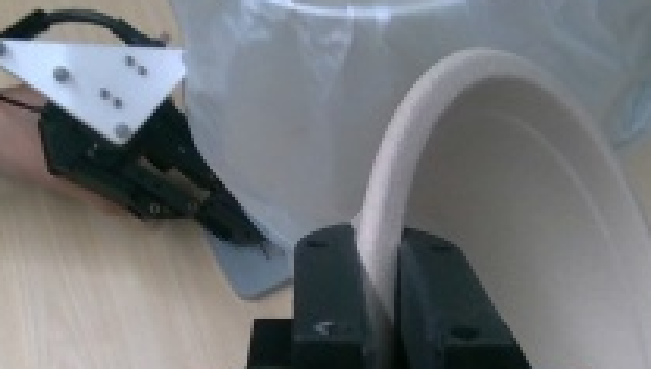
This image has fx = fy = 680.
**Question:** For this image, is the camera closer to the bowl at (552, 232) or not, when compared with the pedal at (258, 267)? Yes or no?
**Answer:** yes

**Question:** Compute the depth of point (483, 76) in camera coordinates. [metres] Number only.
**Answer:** 0.17

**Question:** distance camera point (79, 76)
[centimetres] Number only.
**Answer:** 31

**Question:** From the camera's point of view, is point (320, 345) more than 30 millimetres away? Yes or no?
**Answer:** yes

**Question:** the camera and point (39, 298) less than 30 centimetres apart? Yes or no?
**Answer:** no

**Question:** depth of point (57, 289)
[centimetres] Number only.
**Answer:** 41

